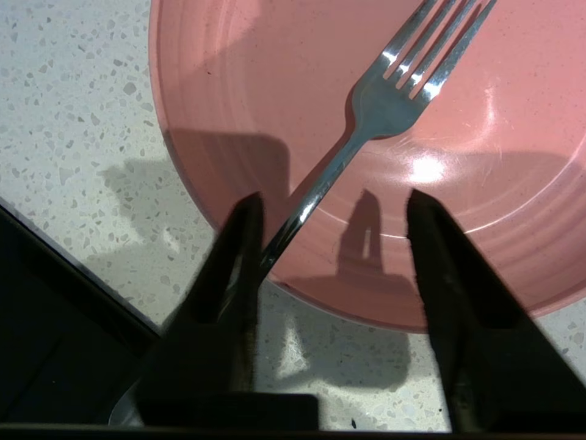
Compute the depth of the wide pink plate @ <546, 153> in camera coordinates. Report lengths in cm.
15.1 cm
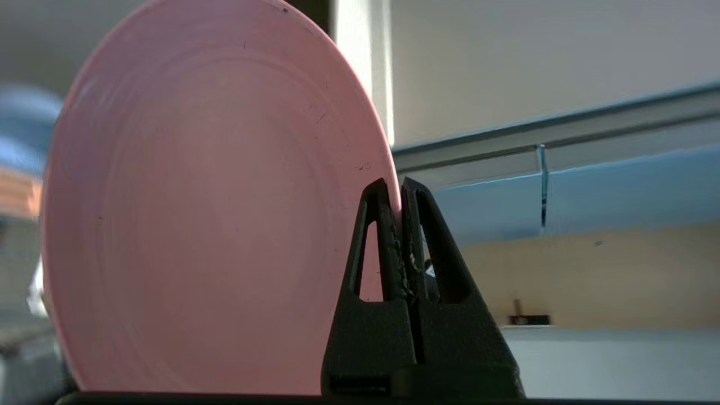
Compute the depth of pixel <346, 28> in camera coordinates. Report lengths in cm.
72.0 cm
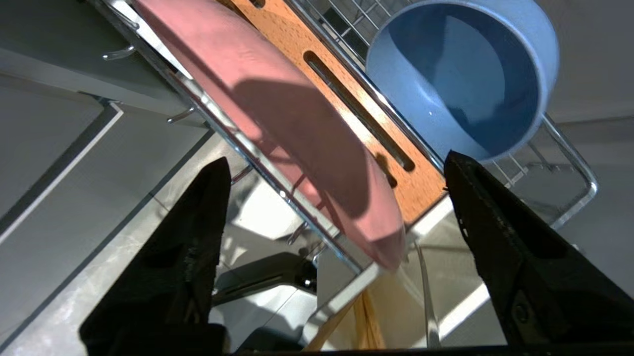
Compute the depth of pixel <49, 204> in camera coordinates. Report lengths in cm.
44.9 cm
